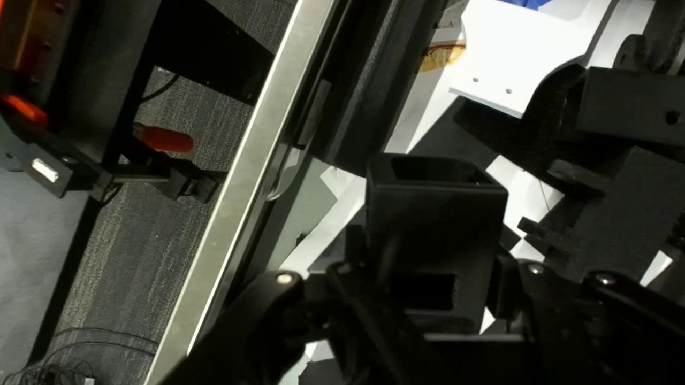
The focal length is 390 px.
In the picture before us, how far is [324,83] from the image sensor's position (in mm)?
214

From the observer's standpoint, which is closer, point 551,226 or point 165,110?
point 551,226

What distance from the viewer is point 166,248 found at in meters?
1.101

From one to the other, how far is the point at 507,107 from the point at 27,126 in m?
0.280

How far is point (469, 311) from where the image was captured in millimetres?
139

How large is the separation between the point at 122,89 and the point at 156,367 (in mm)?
177

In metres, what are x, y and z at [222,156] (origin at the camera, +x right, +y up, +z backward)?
(-0.327, 0.104, -1.057)

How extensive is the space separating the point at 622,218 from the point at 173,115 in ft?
3.639

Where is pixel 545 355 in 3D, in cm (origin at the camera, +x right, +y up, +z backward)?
(4.1, -3.3, -8.0)

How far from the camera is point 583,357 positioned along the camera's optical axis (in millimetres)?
79

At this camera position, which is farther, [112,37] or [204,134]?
[204,134]

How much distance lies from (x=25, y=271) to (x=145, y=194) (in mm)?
893

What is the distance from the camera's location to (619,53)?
0.672ft

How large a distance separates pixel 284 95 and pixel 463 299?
12.0 centimetres

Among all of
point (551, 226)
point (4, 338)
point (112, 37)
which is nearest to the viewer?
point (551, 226)

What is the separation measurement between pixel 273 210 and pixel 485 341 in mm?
189

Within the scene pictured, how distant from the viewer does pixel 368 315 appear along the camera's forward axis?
3.72 inches

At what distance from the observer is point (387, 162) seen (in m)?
0.151

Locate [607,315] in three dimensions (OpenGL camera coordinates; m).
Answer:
(0.076, -0.035, -0.113)

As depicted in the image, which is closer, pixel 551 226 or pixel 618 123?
pixel 618 123

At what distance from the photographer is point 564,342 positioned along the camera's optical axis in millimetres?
85

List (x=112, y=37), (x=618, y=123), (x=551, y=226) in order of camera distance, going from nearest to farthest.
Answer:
(x=618, y=123), (x=551, y=226), (x=112, y=37)

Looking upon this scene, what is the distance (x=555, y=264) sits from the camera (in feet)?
0.674
